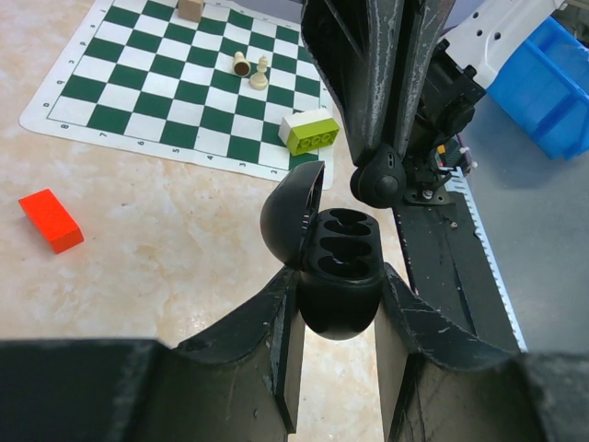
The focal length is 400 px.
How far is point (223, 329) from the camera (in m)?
0.083
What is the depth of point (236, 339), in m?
0.077
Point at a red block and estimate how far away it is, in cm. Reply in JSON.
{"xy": [53, 221], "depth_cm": 33.6}
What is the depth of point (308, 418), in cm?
34.4
